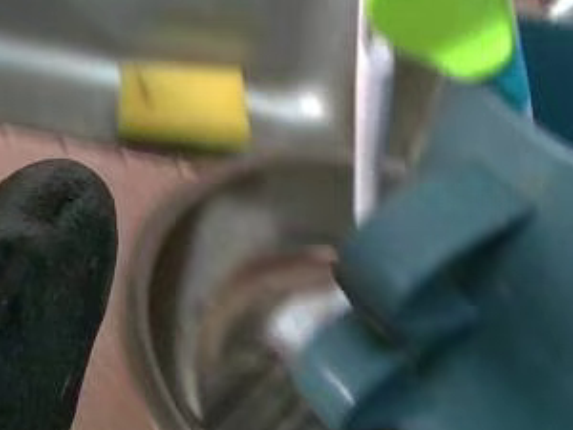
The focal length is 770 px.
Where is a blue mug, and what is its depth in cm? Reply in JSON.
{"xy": [478, 352], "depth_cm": 15.5}
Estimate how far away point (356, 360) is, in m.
0.141
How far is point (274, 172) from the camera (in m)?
0.224
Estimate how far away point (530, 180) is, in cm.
13.3
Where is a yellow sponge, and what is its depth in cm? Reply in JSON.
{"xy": [172, 104], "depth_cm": 56.1}
